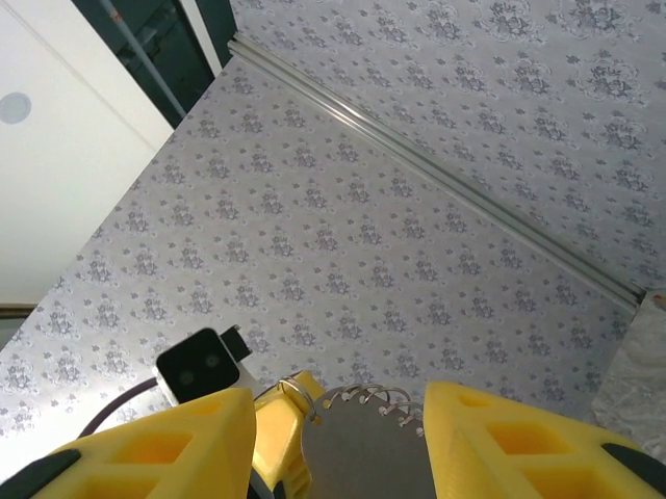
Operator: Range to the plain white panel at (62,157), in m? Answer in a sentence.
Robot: The depth of the plain white panel at (62,157) is 2.026 m.
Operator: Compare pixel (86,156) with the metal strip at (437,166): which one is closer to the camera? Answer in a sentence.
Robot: Measured from the camera, the closer of pixel (86,156) and the metal strip at (437,166) is the metal strip at (437,166).
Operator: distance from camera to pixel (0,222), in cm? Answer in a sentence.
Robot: From where the picture was taken, pixel (0,222) is about 188.4 cm away.
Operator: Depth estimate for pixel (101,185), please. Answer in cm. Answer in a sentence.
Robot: The range from the camera to pixel (101,185) is 233.7 cm.
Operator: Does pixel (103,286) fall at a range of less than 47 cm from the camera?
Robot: No.
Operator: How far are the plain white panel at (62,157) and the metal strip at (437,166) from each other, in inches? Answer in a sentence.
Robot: Measured point to point, the plain white panel at (62,157) and the metal strip at (437,166) are 79.2 in apart.
